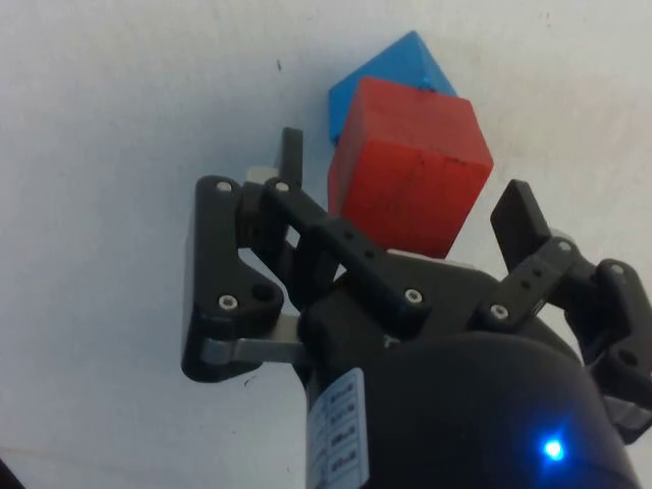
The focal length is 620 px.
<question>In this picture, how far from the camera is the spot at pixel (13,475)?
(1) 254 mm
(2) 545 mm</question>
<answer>2</answer>
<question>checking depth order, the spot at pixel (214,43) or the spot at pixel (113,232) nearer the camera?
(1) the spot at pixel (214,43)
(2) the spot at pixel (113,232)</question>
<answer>1</answer>
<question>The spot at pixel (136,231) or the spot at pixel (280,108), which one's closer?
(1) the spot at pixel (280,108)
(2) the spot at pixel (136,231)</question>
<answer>1</answer>
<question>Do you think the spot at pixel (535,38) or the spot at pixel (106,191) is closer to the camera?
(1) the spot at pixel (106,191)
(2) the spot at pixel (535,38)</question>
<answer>2</answer>
